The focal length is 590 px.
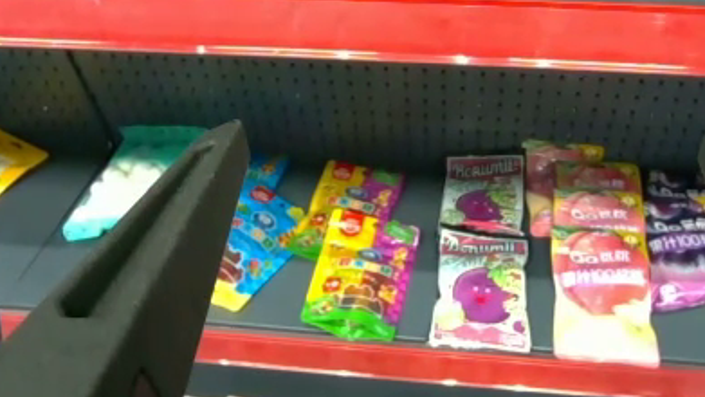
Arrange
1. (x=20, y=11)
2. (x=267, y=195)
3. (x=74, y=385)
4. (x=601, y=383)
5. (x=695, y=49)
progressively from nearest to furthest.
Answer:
(x=74, y=385), (x=695, y=49), (x=20, y=11), (x=601, y=383), (x=267, y=195)

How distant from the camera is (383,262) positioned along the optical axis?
736 mm

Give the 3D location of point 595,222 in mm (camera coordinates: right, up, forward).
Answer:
(302, -31, 711)

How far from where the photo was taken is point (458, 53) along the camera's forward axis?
0.363 metres

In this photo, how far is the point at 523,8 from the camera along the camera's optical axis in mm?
344

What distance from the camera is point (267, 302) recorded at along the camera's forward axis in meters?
0.732

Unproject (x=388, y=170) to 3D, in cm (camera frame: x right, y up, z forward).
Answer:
(5.3, 4.1, 86.4)

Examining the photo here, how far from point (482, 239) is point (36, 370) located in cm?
68.5

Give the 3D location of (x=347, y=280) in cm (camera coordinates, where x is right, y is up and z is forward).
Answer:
(-0.4, -9.5, 71.3)

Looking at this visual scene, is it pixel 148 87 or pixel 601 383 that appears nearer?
pixel 601 383

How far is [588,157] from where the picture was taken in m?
0.787

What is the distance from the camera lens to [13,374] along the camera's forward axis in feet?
0.260

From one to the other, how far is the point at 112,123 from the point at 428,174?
1.643 feet

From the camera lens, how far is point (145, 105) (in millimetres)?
934

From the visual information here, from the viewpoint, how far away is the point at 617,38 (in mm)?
339

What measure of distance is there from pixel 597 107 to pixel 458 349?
1.225 feet

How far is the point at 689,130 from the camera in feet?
2.463

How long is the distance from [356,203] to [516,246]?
0.731 ft

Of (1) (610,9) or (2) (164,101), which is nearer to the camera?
(1) (610,9)

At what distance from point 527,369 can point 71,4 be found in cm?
53.8

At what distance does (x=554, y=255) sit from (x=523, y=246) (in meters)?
0.040

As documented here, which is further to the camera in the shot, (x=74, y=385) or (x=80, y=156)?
(x=80, y=156)

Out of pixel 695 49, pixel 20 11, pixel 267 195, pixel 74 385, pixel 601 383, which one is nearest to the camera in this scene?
pixel 74 385
